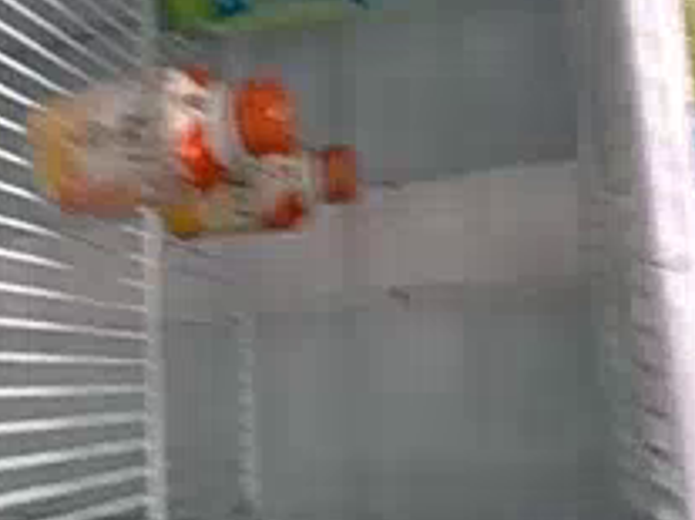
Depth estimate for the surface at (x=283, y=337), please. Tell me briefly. Approximately 0.618m.
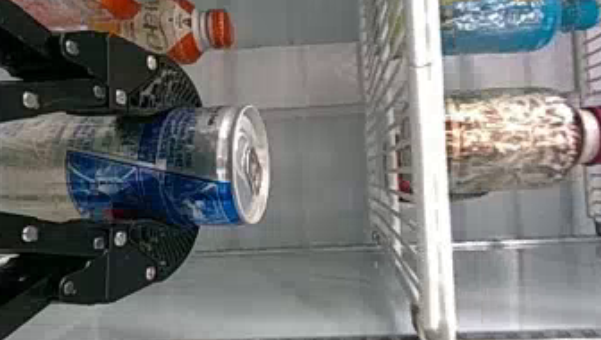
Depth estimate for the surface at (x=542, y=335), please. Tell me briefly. Approximately 0.207m.
